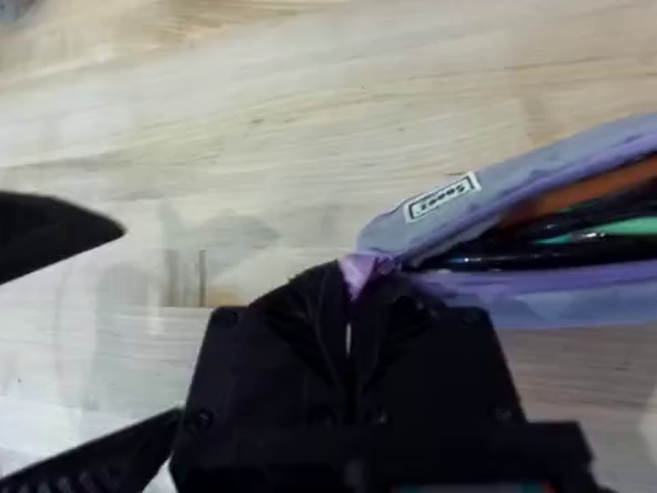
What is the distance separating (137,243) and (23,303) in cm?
15.2

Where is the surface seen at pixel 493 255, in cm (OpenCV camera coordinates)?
(7.5, 0.4, 22.4)

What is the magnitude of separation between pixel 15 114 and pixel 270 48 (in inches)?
12.41

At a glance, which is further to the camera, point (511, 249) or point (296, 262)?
point (296, 262)

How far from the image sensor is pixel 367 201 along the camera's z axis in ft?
1.128

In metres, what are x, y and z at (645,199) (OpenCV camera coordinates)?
(0.143, -0.021, 0.220)

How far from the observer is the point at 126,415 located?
41.8 centimetres

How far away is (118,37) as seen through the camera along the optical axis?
1.570 ft

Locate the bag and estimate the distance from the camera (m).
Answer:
(613, 218), 0.221 m

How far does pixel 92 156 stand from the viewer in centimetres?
47.4

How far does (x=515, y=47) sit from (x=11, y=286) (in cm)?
49.9

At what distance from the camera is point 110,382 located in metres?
0.431

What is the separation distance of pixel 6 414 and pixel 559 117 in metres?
0.537

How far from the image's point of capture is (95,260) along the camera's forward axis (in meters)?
0.456

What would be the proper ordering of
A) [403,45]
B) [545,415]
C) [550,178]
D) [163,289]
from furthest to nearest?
[163,289] > [403,45] > [545,415] > [550,178]

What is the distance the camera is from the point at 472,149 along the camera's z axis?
315 mm

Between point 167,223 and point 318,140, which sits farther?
point 167,223

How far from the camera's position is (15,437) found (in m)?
0.476
